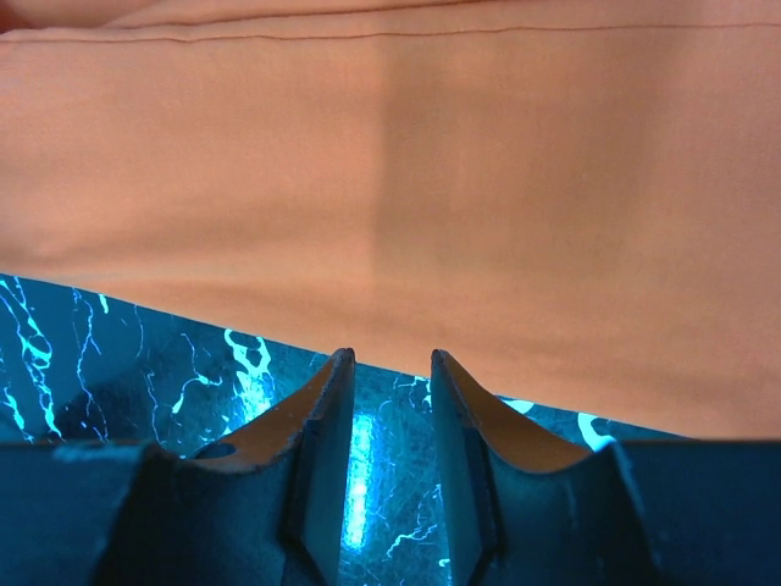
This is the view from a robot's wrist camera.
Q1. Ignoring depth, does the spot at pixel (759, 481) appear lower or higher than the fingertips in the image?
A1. Lower.

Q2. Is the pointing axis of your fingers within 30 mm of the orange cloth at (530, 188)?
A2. No.

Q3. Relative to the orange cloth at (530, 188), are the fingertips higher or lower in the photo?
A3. Lower.

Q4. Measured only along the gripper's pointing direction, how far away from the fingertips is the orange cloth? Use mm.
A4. Around 56 mm.

